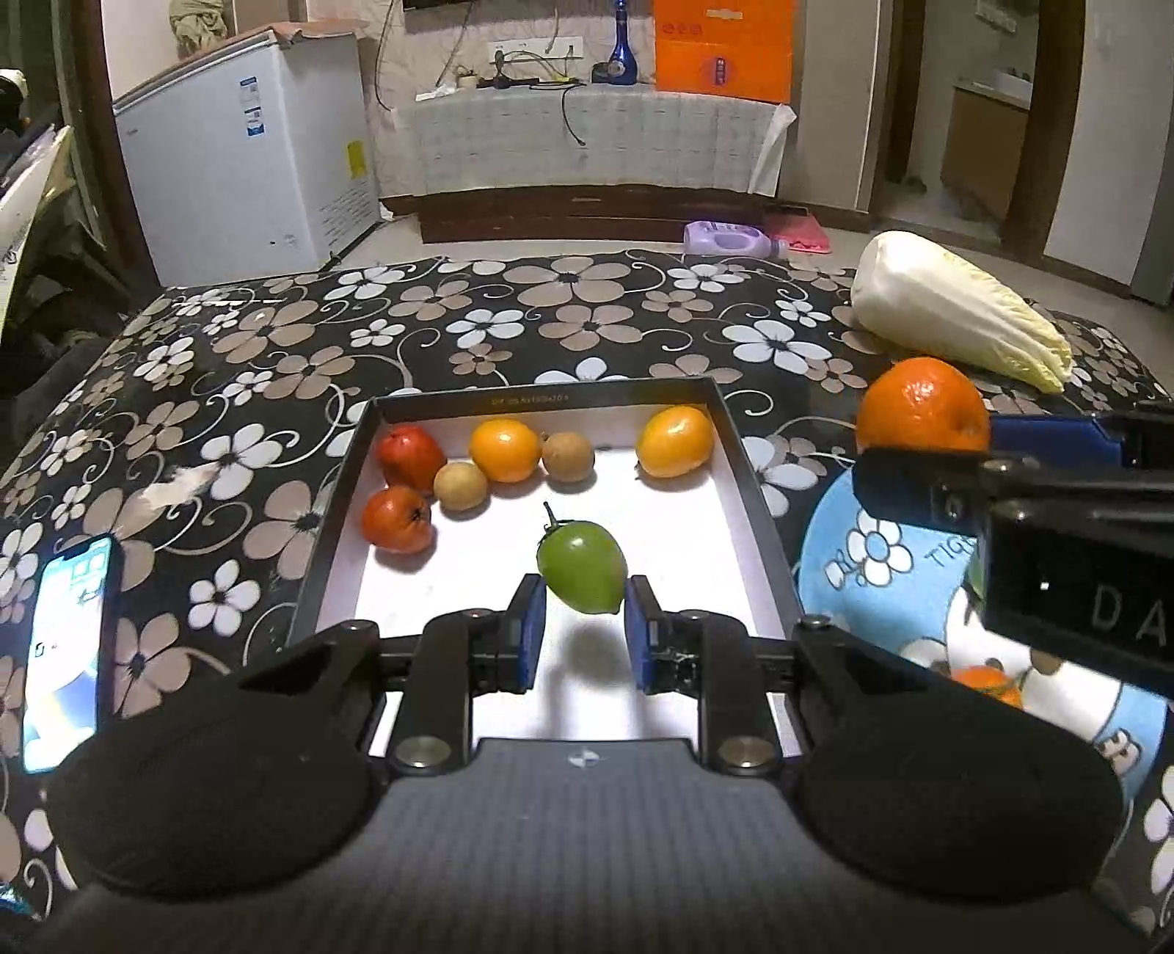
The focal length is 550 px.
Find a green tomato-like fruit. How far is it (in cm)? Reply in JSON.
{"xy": [582, 566], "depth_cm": 15.4}
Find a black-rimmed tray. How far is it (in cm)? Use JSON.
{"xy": [756, 500], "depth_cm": 21.1}
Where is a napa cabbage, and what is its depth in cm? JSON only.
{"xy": [954, 323], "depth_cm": 32.1}
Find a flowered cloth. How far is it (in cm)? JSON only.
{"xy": [293, 368], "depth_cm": 36.4}
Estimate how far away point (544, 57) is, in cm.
158.6
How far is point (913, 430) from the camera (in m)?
0.123
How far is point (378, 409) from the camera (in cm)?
26.3
